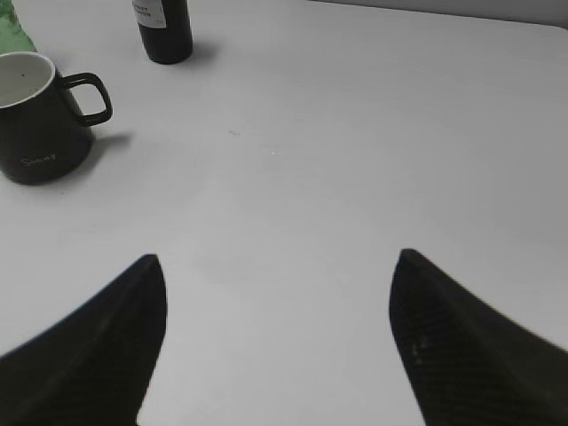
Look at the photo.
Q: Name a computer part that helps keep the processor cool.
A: A heat sink
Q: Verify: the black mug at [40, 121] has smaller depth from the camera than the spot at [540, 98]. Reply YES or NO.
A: YES.
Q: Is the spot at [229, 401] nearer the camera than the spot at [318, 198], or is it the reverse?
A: The spot at [229, 401].
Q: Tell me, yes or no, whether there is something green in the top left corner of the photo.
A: Yes, there is something green in the top left corner.
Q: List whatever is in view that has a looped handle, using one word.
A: Mug
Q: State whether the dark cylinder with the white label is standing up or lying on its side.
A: It is standing up.
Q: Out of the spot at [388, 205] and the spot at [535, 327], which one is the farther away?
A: The spot at [388, 205].
